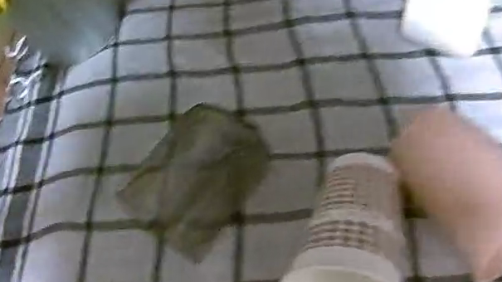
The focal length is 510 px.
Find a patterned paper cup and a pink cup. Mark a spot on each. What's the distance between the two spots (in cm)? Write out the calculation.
Patterned paper cup: at (350, 248), depth: about 27.1 cm
Pink cup: at (479, 203), depth: about 27.3 cm
Gap in the image plane: about 8.2 cm
Depth gap = 27.3 - 27.1 = 0.2 cm
Straight-line distance = sqrt(gap in the image plane^2 + depth gap^2) = sqrt(8.2^2 + 0.2^2) = 8.2 cm
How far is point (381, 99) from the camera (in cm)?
40.7
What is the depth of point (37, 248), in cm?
39.1
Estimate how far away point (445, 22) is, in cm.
38.2
